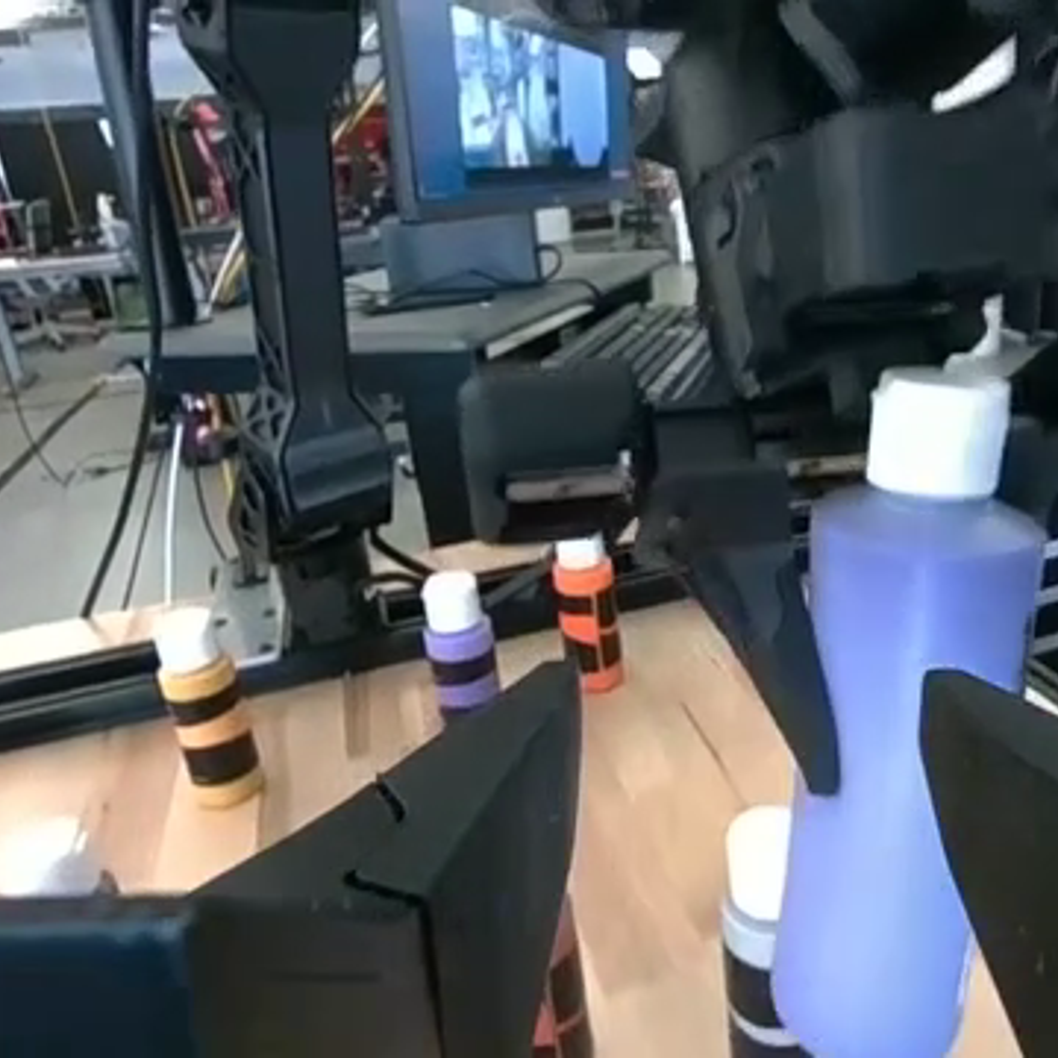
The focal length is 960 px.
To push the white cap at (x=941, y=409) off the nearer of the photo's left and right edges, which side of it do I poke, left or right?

left

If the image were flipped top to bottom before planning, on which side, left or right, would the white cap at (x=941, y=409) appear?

right

